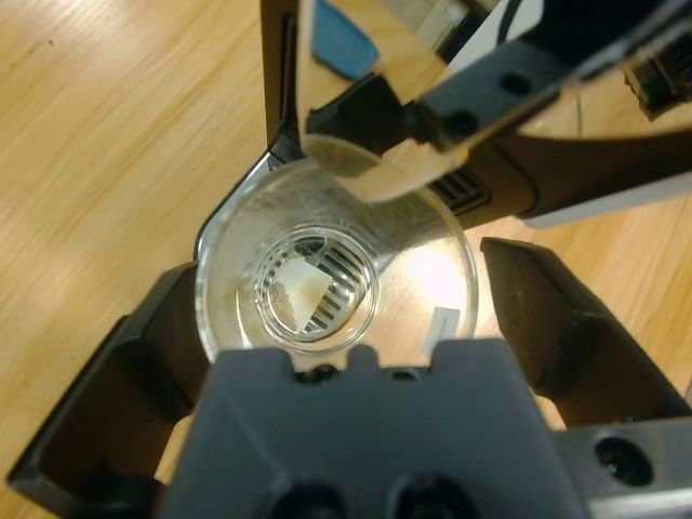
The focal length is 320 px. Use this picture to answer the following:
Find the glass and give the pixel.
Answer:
(337,270)

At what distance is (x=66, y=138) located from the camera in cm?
15.7

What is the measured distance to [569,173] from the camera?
6.4 centimetres

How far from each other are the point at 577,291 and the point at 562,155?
1.37 inches

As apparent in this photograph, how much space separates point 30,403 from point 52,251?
7.3 centimetres

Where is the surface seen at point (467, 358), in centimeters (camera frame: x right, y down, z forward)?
(1.9, 1.3, 5.4)

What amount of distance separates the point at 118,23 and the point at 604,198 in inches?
9.29

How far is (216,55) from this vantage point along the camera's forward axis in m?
0.178

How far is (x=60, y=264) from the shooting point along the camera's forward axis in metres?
0.154

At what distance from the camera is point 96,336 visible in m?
0.157

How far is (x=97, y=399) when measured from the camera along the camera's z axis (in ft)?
0.205

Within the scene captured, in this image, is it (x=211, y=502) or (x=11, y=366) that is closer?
(x=211, y=502)

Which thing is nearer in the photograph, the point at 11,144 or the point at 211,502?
the point at 211,502

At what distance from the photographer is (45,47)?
156 millimetres

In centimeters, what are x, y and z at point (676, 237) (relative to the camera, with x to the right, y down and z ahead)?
(27.3, -3.6, 26.5)

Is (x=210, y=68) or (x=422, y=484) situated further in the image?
(x=210, y=68)

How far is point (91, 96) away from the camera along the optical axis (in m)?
0.161

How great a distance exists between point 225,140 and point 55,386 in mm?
150
